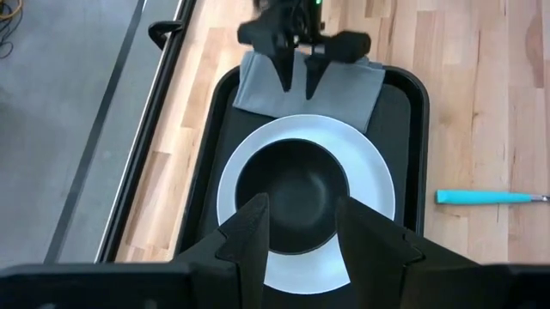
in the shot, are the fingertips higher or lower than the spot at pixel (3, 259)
The fingertips are higher in the shot.
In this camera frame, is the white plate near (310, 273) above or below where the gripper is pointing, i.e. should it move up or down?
Looks like down.
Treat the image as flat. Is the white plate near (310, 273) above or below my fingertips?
The white plate near (310, 273) appears below the fingertips in the image.
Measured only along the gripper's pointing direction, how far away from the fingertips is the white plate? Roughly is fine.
Roughly 22 cm ahead of the tips.
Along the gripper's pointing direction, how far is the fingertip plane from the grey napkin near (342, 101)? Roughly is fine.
35 cm.
